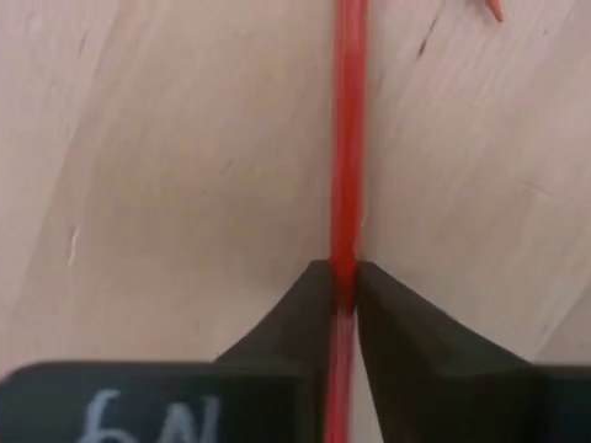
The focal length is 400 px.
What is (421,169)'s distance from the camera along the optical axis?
92mm

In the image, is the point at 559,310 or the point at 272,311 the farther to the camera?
the point at 559,310

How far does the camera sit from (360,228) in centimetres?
9.5

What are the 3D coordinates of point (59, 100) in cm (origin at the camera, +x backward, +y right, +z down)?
(-8.5, -5.1, -2.6)

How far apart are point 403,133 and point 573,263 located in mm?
57

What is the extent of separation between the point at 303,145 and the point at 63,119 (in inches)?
2.07

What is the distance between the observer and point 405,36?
8.3cm

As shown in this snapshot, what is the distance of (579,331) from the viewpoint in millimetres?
106

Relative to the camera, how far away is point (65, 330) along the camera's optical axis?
0.10 meters

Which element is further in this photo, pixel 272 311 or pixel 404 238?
pixel 404 238

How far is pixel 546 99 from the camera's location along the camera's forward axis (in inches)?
3.44

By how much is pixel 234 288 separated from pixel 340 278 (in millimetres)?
26

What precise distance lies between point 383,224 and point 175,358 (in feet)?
0.21

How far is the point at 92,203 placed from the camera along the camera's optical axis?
92 mm

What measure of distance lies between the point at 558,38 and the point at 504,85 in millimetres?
14

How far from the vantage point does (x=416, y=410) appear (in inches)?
2.47

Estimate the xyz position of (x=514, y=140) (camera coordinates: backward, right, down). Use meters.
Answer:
(-0.090, 0.050, -0.018)

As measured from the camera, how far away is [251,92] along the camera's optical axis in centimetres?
8.6

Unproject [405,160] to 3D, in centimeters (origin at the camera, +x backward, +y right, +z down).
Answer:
(-9.1, 2.5, -1.4)

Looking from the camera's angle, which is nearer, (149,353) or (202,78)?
(202,78)

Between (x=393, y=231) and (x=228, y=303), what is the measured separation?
4.5 centimetres
